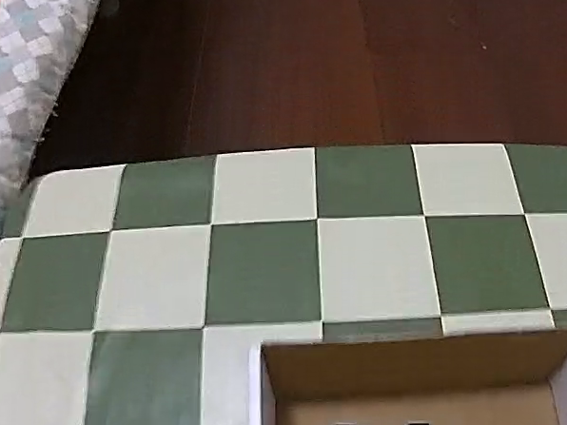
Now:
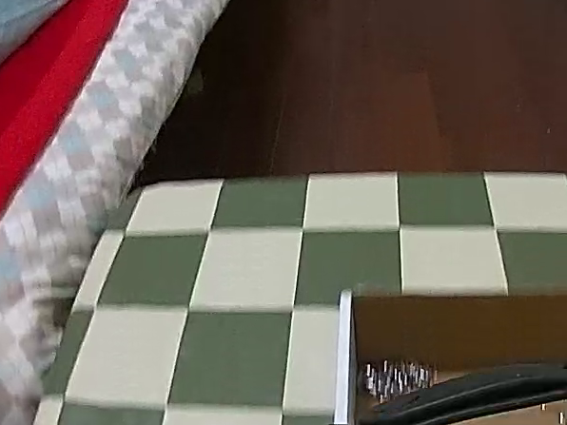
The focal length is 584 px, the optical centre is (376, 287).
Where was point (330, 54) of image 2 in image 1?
out of view
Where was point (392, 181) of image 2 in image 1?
[309, 155]
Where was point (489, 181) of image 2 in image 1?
[418, 153]
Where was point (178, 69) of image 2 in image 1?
[80, 15]
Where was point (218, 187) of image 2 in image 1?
[119, 173]
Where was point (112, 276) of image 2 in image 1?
[13, 293]
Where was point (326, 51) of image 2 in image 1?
out of view
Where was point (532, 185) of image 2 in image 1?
[465, 157]
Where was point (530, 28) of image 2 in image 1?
out of view
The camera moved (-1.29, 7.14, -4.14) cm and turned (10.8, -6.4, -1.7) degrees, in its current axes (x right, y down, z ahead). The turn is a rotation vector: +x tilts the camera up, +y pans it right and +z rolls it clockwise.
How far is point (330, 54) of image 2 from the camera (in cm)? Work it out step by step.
Same point in image 1: out of view, so can't triangulate
Estimated depth: about 152.9 cm
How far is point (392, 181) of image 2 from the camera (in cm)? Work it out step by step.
Same point in image 1: (309, 155)
Lens distortion: small
Without the rotation = (309, 155) rotated by (-10.8, 6.4, 1.7) degrees = (378, 267)
Disparity in y = 267 - 181 = 86 px
Pixels from centre = 267 - 287 = -20 px
Depth = (focal length * move down - pixels from centre * move ahead) / disparity = (584 * 7.14 - (-20) * (-4.14)) / 86 = (4169.76 - 82.8) / 86 = 4086.96 / 86 = 47.5 cm
